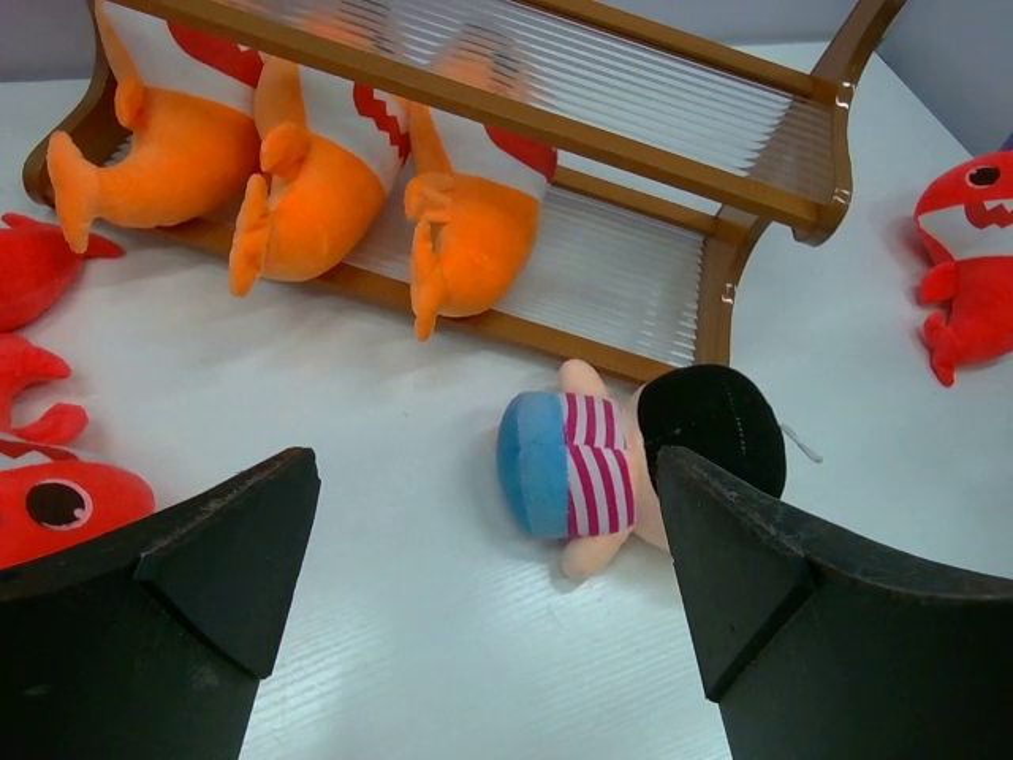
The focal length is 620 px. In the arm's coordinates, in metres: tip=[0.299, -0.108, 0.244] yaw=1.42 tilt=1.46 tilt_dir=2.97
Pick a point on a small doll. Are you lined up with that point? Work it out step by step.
Small doll: pixel (578, 452)
Spot straight below the gripper: (426, 639)
Error right in the image ≈ 0.073 m
Error up in the image ≈ 0.086 m
Image right, in the arm's axes = (cos(yaw), sin(yaw)) = (cos(1.42), sin(1.42)) = (0.150, 0.989)
Image up, in the arm's axes = (-sin(yaw), cos(yaw)) = (-0.989, 0.150)
Move = error right * image right + error up * image up = 0.073 * (0.150, 0.989) + 0.086 * (-0.989, 0.150) = (-0.074, 0.085) m
New position = tip + move = (0.299, -0.108) + (-0.074, 0.085) = (0.225, -0.023) m
Distance to move = sqrt((-0.074)^2 + 0.085^2) = 0.113 m
Lined up (within 0.02 m)? 0.113 >= 0.02, so no
